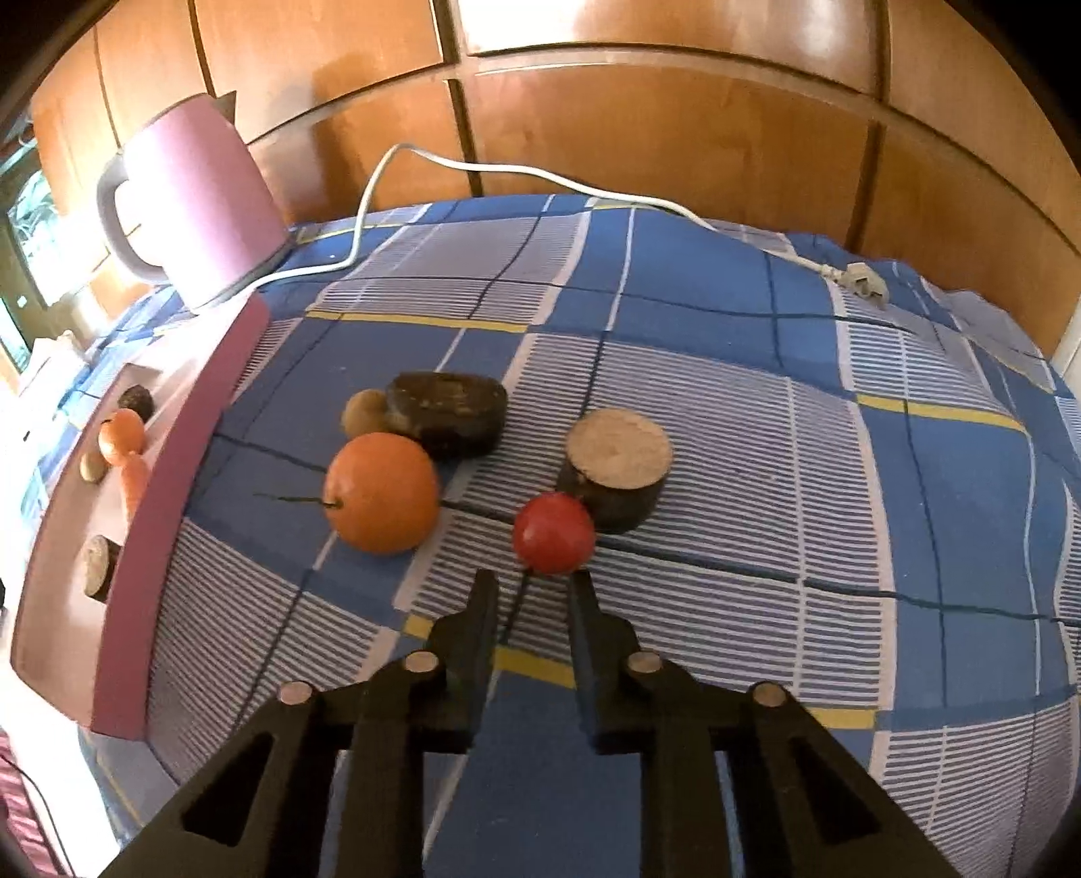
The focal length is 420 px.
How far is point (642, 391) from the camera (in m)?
0.17
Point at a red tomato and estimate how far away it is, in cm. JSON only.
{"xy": [555, 532], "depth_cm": 11.6}
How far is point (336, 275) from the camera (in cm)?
28.1
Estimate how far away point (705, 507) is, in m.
0.14
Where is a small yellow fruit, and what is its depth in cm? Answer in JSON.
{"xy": [362, 410], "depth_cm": 15.6}
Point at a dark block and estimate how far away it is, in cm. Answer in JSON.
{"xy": [447, 412], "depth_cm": 14.5}
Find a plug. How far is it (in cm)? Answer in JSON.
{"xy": [862, 283], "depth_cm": 19.1}
